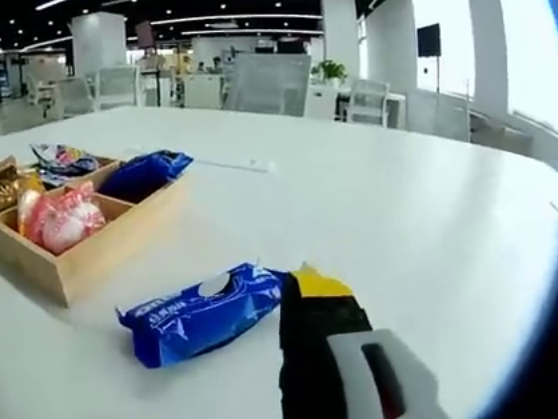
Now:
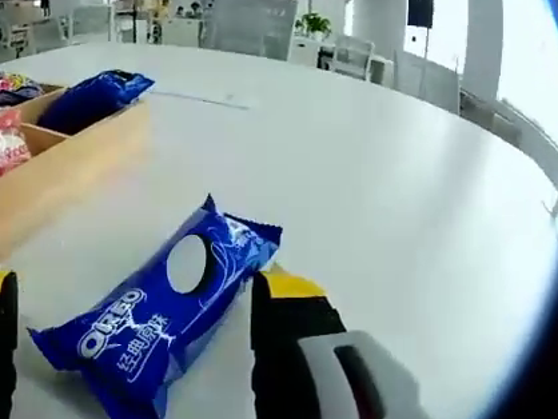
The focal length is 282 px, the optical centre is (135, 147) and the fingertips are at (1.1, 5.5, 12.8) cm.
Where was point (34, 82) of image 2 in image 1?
[89, 154]
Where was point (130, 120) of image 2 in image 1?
[176, 191]
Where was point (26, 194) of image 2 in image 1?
[106, 248]
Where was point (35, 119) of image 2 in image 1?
[98, 188]
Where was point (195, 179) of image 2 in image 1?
[229, 235]
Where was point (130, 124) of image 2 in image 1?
[177, 194]
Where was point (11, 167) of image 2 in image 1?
[95, 228]
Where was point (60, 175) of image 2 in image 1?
[130, 234]
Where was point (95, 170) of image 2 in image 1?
[153, 230]
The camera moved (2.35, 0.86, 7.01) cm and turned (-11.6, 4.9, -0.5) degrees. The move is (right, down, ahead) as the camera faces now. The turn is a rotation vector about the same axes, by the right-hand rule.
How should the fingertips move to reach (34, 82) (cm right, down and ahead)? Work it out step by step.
Same point in image 1: (89, 154)
Lens distortion: too large to triangulate
Depth by eye ≈ 31.3 cm
Right of the camera ≈ -12.0 cm
Down from the camera ≈ -7.8 cm
From the fingertips = (right, down, depth) - fingertips = (-12.0, -7.8, 31.3) - (1.1, 5.5, 12.8) = (-13.1, -13.3, 18.5) cm
Between the fingers? no
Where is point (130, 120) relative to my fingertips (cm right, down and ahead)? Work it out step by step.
Same point in image 1: (176, 191)
Lens distortion: too large to triangulate
Depth by eye ≈ 24.0 cm
Right of the camera = (x - centre x) × depth / focal length = (130 - 135) × 24.0 / 282 = -0.4 cm
Down from the camera = (y - centre y) × depth / focal length = (120 - 147) × 24.0 / 282 = -2.3 cm
From the fingertips = (right, down, depth) - fingertips = (-0.4, -2.3, 24.0) - (1.1, 5.5, 12.8) = (-1.5, -7.8, 11.2) cm
Between the fingers? no
